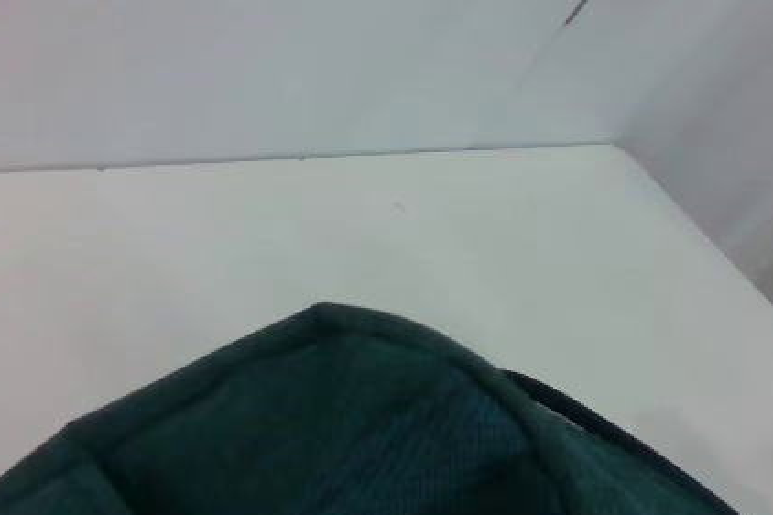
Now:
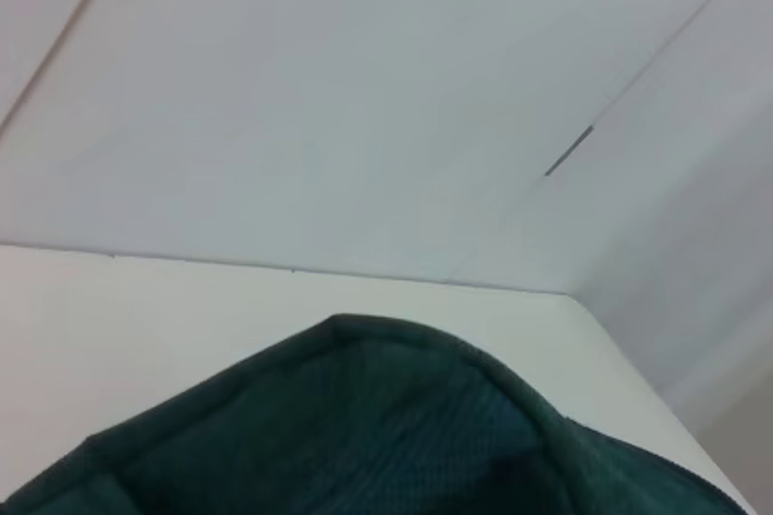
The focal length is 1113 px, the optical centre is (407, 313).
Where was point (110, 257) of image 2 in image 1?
[100, 171]
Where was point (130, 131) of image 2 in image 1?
[91, 41]
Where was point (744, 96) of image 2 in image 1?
out of view
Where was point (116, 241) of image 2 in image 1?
[102, 153]
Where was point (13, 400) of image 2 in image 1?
[2, 338]
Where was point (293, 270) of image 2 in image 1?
[302, 158]
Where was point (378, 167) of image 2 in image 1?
[374, 42]
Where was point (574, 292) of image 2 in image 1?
[616, 140]
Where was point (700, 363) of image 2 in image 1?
[768, 191]
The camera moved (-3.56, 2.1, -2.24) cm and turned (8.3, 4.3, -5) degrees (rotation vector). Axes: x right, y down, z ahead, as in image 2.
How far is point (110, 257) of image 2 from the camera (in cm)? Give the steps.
In image 1: (100, 171)
Lens distortion: small
With the camera's turn undone = (100, 171) rotated by (-8.3, -4.3, 5) degrees = (18, 301)
Shift in x = 18 - 110 = -92 px
Pixels from centre = 18 - 407 = -389 px
Depth = (focal length × move right - pixels from centre × move ahead) / shift = (1113 × (-3.56) - (-389) × (-2.24)) / (-92) = (-3962.28 - 871.36) / (-92) = -4833.64 / (-92) = 52.5 cm
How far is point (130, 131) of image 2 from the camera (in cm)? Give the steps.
In image 1: (91, 41)
Lens distortion: small
With the camera's turn undone = (91, 41) rotated by (-8.3, -4.3, 5) degrees = (26, 173)
Shift in x = 26 - 130 = -104 px
Pixels from centre = 26 - 407 = -381 px
Depth = (focal length × move right - pixels from centre × move ahead) / shift = (1113 × (-3.56) - (-381) × (-2.24)) / (-104) = (-3962.28 - 853.44) / (-104) = -4815.72 / (-104) = 46.3 cm
